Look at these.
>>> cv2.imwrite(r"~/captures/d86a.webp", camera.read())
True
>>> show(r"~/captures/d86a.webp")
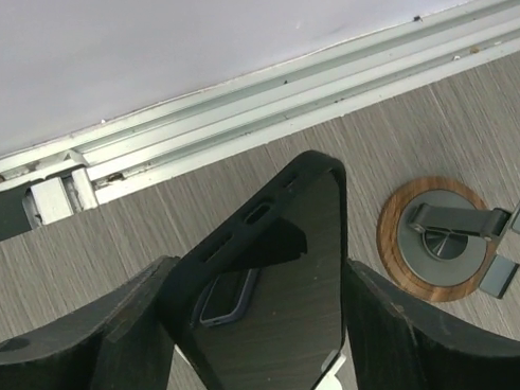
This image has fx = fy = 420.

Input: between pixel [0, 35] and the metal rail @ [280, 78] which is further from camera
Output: metal rail @ [280, 78]
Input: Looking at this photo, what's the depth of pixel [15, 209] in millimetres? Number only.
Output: 295
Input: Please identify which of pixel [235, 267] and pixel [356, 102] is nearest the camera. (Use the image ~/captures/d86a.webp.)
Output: pixel [235, 267]
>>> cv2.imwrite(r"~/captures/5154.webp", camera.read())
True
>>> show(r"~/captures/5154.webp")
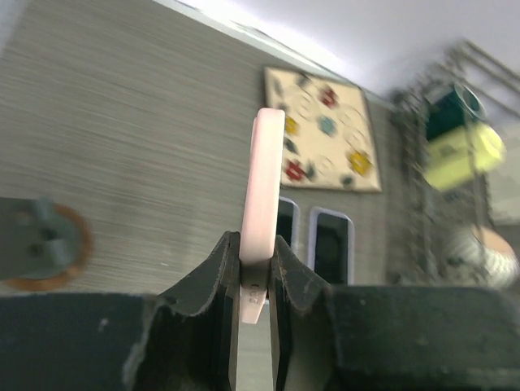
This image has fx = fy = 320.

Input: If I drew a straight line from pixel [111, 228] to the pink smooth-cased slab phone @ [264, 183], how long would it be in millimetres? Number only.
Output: 310
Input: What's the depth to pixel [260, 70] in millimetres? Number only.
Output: 536
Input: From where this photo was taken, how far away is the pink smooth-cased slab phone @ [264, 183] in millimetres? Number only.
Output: 121
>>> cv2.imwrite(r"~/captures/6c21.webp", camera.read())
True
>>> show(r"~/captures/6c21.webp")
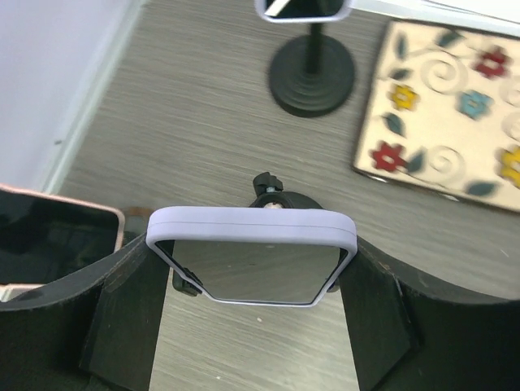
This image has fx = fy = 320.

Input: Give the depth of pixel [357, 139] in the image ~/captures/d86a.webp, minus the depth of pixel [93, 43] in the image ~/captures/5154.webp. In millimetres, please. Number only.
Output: -110
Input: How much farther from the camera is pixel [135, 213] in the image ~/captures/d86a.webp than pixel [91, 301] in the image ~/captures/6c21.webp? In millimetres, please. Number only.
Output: 213
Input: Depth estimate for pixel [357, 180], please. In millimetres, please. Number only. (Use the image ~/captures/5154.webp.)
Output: 546
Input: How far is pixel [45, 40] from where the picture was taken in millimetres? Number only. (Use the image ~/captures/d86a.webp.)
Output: 233
